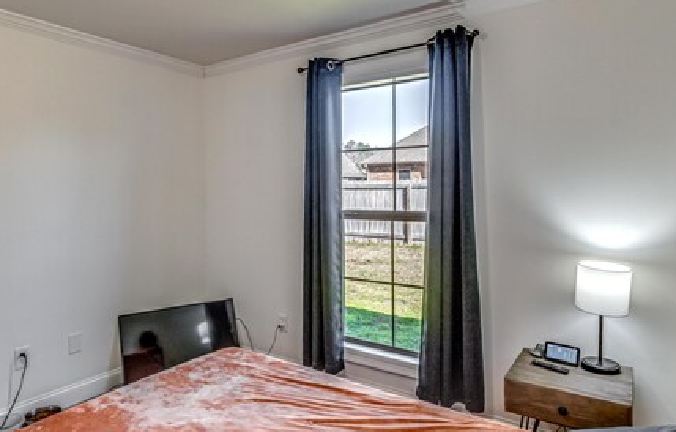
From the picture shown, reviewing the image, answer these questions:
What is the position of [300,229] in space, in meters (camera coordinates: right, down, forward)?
(-0.30, 0.10, 3.19)

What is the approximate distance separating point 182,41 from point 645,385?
330cm

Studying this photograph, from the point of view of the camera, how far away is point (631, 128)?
222 cm

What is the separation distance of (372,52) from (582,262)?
1719mm

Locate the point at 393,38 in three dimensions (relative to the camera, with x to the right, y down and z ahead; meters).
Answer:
(0.33, -1.13, 2.79)

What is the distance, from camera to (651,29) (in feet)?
7.11

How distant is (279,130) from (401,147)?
947 millimetres

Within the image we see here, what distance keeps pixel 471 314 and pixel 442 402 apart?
1.77ft

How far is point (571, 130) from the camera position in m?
2.34

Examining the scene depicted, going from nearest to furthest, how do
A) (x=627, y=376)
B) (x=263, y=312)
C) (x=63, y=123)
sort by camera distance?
(x=627, y=376) < (x=63, y=123) < (x=263, y=312)

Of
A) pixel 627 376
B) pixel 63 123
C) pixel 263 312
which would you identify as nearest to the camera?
pixel 627 376

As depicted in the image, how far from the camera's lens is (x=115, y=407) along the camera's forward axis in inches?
63.6

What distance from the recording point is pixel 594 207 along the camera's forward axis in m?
2.30

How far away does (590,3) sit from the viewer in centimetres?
227

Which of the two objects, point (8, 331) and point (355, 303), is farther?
point (355, 303)

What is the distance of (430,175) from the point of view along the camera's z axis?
258 cm

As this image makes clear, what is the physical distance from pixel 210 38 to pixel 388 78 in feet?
4.08

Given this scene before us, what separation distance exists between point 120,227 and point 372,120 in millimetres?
1965

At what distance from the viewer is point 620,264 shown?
2254 mm

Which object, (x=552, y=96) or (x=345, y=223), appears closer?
(x=552, y=96)

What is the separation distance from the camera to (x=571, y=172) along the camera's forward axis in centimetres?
235

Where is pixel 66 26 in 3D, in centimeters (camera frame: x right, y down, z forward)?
(-172, -120, 251)
